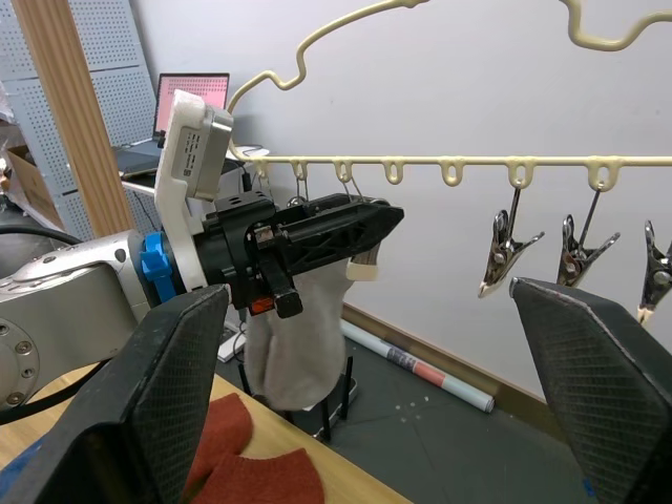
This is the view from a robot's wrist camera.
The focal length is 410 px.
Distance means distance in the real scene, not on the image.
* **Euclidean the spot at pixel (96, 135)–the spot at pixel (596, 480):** 21 in.
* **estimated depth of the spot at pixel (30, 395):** 7 in.
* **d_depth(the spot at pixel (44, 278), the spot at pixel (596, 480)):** 5 in.
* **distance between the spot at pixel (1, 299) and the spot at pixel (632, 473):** 9 in.
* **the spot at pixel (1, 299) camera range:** 7 in.
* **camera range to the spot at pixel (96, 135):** 18 in.
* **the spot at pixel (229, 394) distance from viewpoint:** 16 in.
